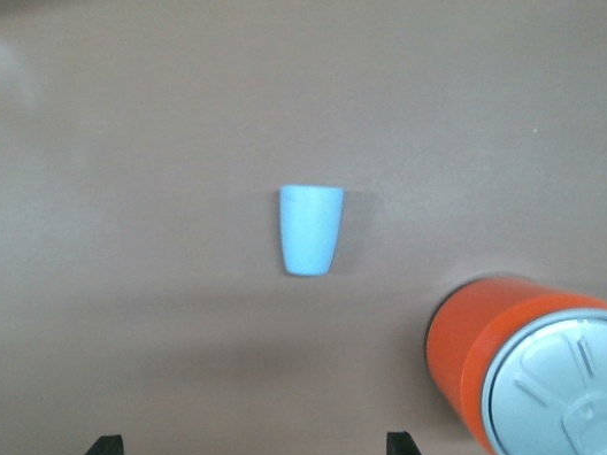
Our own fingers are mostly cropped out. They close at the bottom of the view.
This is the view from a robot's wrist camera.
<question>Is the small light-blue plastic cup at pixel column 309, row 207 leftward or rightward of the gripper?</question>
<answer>Right</answer>
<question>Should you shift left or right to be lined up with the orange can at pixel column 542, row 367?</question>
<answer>Right</answer>
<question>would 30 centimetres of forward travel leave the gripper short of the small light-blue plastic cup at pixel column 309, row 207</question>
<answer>Yes</answer>
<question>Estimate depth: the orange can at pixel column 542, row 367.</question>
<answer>Approx. 37.6 centimetres</answer>
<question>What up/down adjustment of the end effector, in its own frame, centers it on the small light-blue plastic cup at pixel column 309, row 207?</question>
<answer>Up by 10.0 centimetres</answer>
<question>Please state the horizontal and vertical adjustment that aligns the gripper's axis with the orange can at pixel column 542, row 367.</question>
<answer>Right by 23.1 centimetres; down by 4.1 centimetres</answer>
